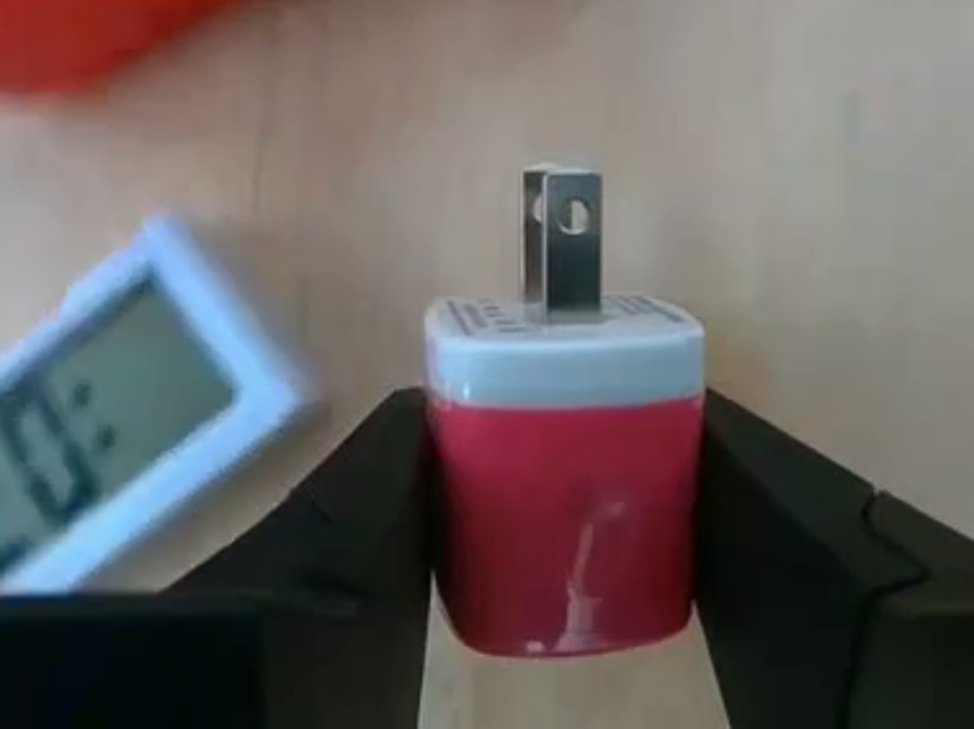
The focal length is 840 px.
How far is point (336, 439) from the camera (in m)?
0.124
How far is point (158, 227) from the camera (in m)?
0.113
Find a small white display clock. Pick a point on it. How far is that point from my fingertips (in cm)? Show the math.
Where the fingertips would meet: pixel (564, 419), depth ≈ 11.0 cm
Small white display clock: pixel (68, 434), depth ≈ 11.4 cm
Ahead = object depth - fingertip depth = 11.4 - 11.0 = 0.4 cm
Right of the fingertips ≈ -6.7 cm
Down from the fingertips ≈ 0.3 cm
Total distance = √(ahead² + right² + down²) = √(0.4² + (-6.7)² + 0.3²) = 6.7 cm
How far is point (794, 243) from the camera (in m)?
0.123
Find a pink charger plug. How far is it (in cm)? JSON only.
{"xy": [563, 477], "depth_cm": 8.2}
